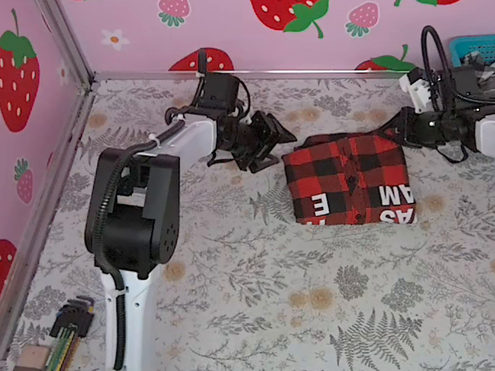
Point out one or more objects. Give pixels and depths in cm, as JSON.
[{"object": "small tools bundle", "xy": [73, 323], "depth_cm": 85.3}]
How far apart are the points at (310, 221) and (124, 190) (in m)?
0.374
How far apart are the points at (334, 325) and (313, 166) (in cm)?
27.9
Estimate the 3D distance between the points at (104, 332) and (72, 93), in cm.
76.1
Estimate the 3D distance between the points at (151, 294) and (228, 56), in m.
0.689
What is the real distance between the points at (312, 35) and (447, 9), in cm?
29.7
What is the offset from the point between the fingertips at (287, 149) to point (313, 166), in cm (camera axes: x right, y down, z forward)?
5.1, 2.9, -5.8
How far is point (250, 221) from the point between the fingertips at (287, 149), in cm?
15.7
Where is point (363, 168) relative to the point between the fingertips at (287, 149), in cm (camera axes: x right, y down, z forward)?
14.4, 3.1, -5.7
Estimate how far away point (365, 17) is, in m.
1.156
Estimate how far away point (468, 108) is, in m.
0.849
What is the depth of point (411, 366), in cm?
83.6
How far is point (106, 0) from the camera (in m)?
1.113
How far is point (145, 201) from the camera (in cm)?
60.6
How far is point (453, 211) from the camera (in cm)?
101.3
